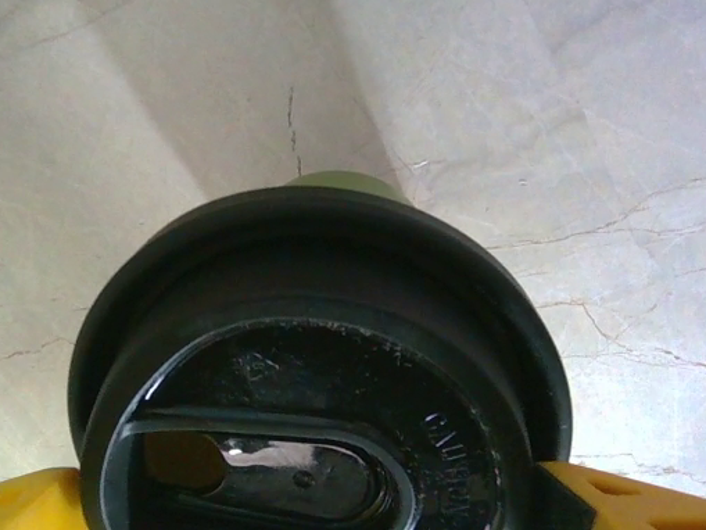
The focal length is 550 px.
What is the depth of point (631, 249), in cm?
18.5
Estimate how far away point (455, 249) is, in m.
0.086
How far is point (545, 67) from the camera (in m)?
0.167
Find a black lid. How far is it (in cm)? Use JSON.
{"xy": [316, 371], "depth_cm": 8.3}
